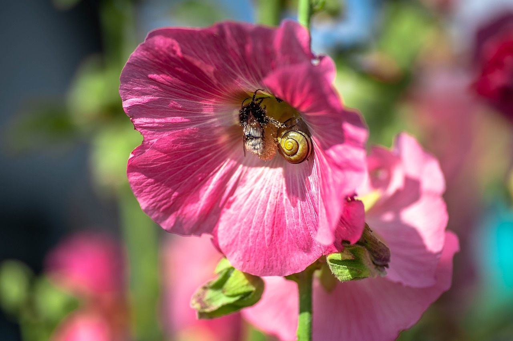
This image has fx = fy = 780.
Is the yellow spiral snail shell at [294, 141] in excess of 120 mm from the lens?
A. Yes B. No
A. Yes

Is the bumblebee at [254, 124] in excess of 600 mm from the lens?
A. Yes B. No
B. No

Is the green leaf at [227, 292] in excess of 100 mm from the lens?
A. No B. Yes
B. Yes

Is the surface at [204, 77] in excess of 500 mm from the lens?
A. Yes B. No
B. No

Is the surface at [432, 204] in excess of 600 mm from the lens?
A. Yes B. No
B. No

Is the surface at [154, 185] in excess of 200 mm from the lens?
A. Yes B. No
A. Yes

